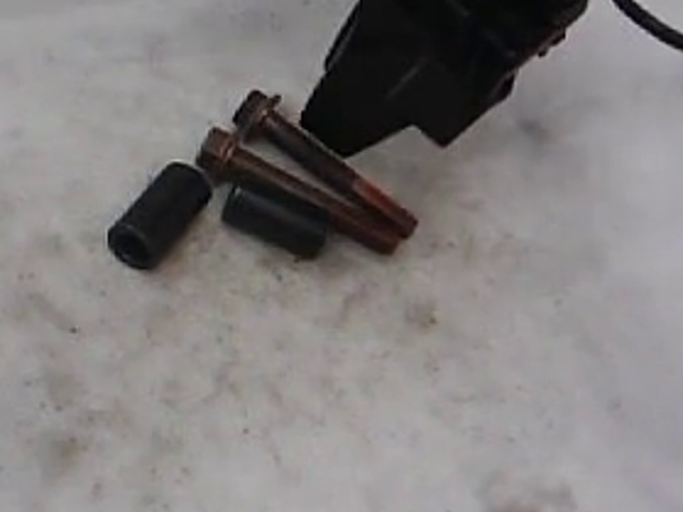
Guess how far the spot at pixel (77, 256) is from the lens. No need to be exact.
0.37 m
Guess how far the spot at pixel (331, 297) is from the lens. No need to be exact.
0.40 m
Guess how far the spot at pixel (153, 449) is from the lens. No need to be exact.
0.35 m
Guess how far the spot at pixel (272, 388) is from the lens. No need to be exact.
0.37 m
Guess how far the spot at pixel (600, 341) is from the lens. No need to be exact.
0.44 m
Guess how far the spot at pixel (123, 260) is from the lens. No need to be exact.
0.38 m
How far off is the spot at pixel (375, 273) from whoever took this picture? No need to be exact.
0.41 m
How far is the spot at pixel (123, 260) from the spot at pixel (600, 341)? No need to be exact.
0.17 m
